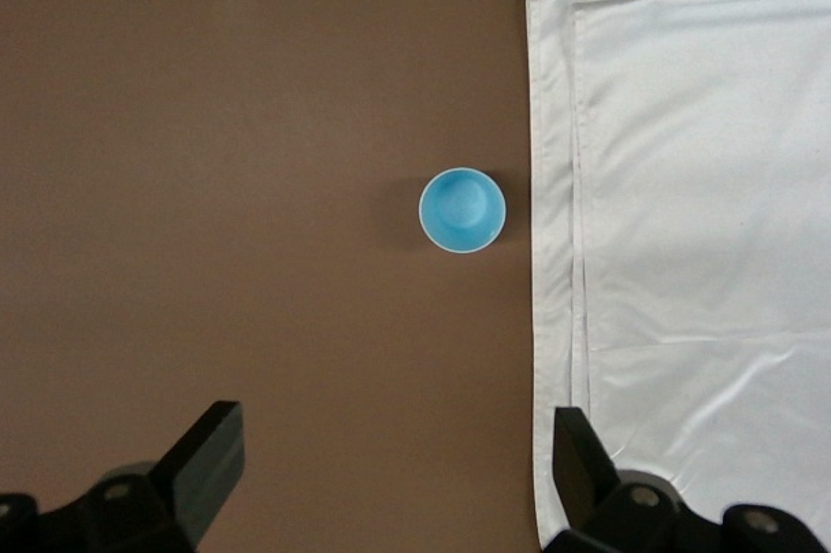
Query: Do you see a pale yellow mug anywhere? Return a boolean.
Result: False
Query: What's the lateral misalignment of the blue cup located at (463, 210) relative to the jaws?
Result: 4.1 cm to the right
